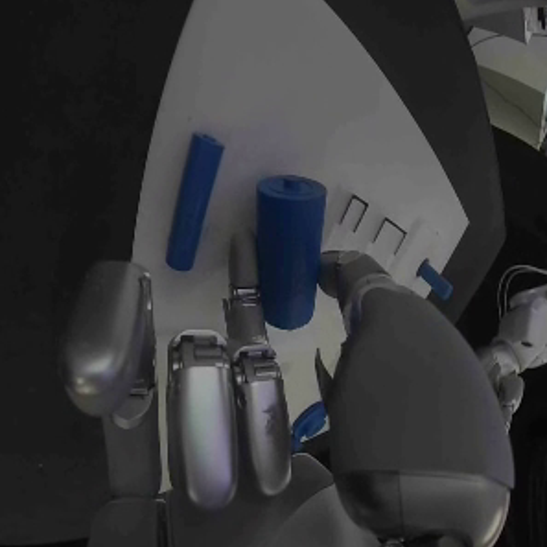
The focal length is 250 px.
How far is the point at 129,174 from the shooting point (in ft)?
0.325

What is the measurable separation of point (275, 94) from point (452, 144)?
20.3cm

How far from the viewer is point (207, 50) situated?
3.52 inches

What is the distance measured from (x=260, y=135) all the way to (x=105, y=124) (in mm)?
72

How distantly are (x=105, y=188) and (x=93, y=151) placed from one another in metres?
0.015

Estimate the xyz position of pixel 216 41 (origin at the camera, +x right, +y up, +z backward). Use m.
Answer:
(-0.025, 0.080, -0.089)

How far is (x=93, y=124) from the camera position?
83 millimetres

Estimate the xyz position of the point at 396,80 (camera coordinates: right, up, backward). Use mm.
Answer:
(82, 110, -141)

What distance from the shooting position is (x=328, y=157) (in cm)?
14.4

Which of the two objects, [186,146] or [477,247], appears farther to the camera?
[477,247]

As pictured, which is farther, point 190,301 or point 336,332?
point 336,332

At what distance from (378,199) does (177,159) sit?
0.147 metres

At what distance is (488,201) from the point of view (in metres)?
0.320

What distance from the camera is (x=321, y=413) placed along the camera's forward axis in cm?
30.8

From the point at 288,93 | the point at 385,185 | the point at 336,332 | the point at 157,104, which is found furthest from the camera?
the point at 336,332

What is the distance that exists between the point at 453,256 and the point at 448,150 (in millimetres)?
192

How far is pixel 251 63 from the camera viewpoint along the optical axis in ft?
0.329

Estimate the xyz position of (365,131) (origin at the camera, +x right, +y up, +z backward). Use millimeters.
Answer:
(59, 76, -147)

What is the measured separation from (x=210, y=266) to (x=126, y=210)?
0.171 feet

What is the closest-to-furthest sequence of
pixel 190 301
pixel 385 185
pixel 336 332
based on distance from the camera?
pixel 190 301, pixel 385 185, pixel 336 332

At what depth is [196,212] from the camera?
107mm

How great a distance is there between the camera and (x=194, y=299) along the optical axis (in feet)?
0.468

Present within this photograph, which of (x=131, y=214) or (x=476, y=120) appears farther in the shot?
(x=476, y=120)
